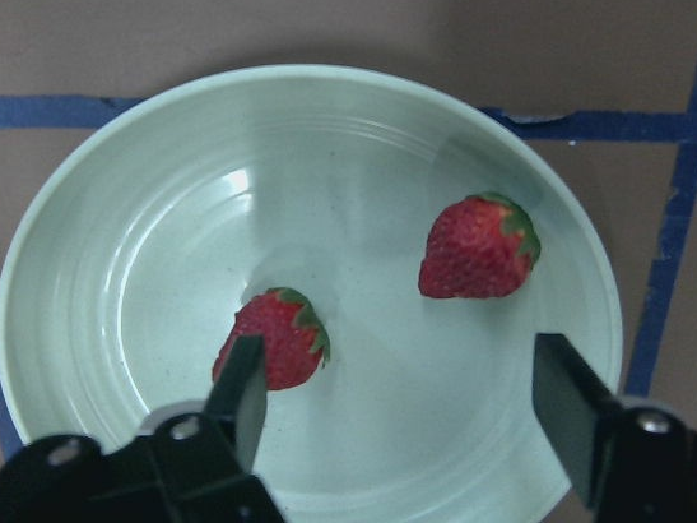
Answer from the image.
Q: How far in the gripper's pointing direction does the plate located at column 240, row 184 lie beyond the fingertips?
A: Around 4 cm forward.
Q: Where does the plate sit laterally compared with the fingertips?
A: It's 5 cm to the left.
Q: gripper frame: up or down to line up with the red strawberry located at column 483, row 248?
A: Move the gripper up.
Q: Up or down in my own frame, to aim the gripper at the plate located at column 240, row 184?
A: Move the gripper up.
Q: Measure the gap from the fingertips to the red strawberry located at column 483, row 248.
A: My estimate: 4 cm.
